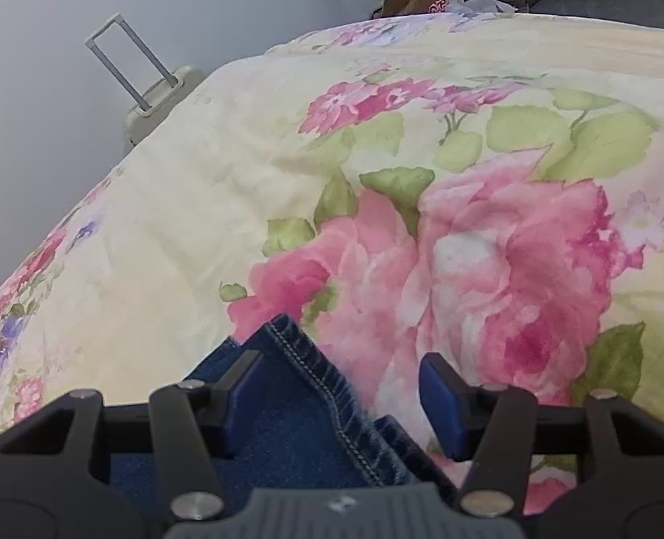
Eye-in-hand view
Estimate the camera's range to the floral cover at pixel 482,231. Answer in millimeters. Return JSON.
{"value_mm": 211}

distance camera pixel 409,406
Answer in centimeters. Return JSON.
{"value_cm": 20.5}

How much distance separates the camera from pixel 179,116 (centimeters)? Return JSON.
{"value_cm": 76.7}

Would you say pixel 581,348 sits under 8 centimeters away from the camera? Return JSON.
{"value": false}

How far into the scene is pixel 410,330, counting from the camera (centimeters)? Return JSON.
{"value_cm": 23.3}

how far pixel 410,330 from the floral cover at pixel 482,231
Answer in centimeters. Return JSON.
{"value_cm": 5.8}

